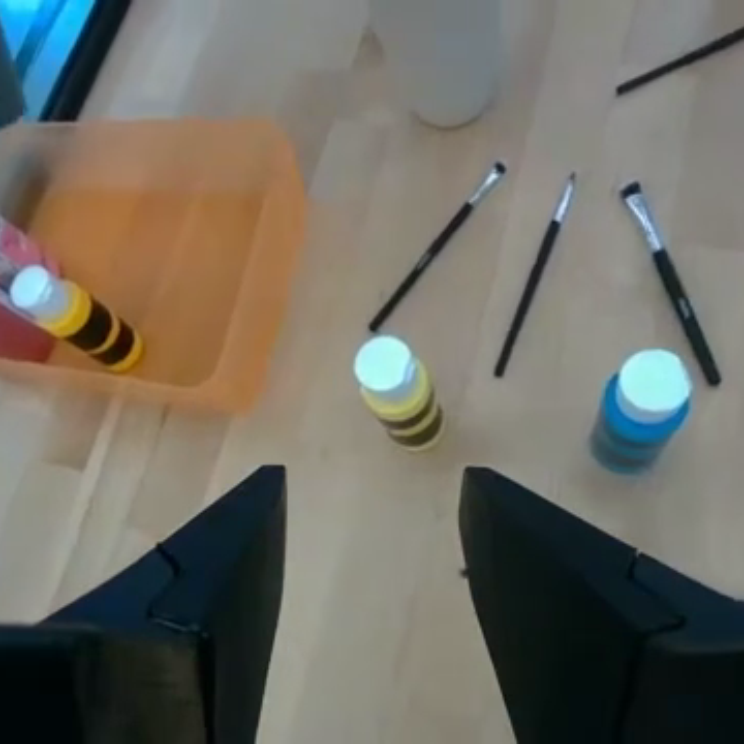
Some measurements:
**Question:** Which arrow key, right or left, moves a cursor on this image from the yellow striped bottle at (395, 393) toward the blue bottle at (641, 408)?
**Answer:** right

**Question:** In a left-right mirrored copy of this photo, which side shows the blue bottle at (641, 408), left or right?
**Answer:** left

